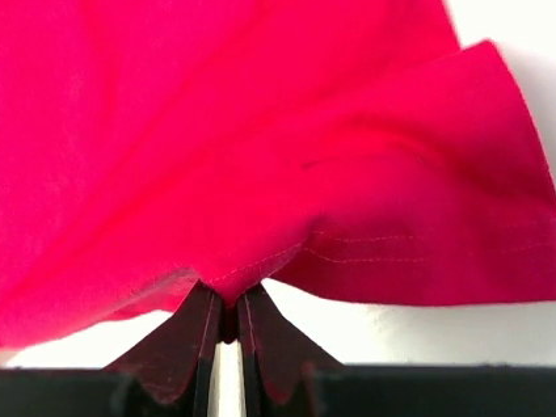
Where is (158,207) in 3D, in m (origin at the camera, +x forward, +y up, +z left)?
(0.202, 0.000, 0.048)

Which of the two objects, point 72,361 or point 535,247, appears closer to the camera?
point 535,247

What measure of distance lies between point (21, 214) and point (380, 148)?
155mm

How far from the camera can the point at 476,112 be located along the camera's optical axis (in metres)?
0.164

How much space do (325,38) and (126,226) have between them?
0.347 feet

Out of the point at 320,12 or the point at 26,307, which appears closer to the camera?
the point at 320,12

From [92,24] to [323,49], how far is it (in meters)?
0.092

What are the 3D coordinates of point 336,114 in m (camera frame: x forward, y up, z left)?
(0.181, 0.032, -0.020)

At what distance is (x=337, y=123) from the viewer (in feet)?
0.593

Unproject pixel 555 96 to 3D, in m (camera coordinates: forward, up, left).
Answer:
(0.159, 0.033, -0.081)

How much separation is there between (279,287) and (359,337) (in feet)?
0.112

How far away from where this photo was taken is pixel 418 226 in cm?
17.5

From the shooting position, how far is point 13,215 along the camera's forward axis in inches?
8.64

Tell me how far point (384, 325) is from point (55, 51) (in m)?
0.168

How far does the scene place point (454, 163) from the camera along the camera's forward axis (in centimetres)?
17.0

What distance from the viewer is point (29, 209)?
218 millimetres

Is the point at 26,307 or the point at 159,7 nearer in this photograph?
the point at 159,7

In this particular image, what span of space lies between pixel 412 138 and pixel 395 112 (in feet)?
0.034

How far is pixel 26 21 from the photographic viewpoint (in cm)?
20.4

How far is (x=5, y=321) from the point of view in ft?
0.744

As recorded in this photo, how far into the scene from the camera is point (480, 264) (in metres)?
0.179
